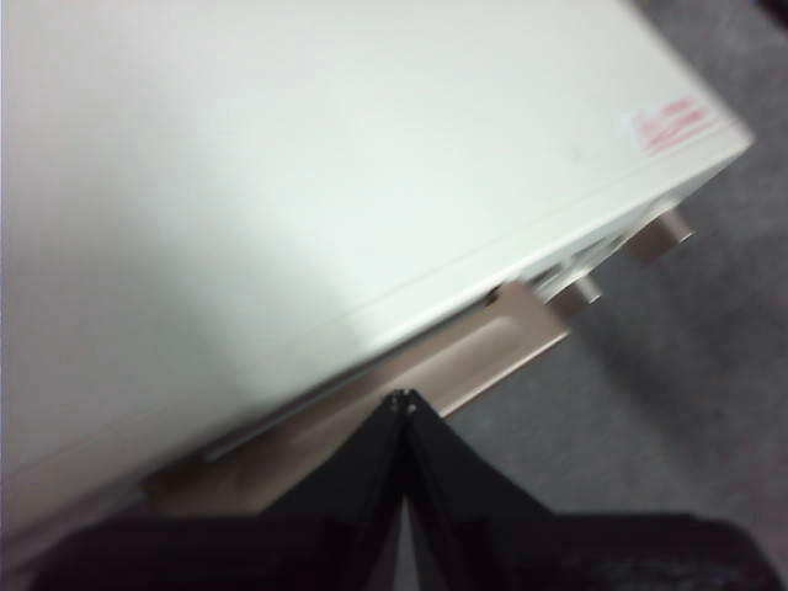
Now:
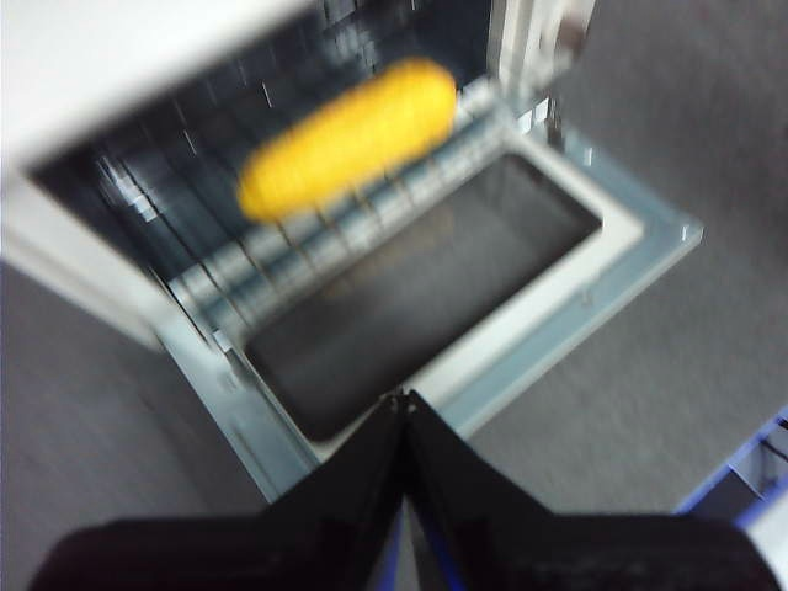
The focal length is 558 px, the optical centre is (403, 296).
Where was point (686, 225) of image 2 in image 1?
hidden
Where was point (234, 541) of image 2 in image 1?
on the gripper
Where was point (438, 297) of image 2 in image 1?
hidden
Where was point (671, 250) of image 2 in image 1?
hidden
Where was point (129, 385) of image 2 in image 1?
out of view
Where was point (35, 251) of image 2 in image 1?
out of view
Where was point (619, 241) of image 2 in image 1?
hidden
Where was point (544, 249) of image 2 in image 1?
hidden
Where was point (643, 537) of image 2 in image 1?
on the gripper
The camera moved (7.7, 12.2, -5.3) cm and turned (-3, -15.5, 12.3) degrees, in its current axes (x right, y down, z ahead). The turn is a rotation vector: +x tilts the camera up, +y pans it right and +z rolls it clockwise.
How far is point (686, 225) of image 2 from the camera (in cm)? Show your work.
In image 1: hidden, so can't triangulate
Estimated depth ≈ 34.4 cm
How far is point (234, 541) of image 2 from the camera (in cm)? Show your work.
In image 1: it moves with the camera, so can't triangulate
Estimated depth ≈ 5.4 cm
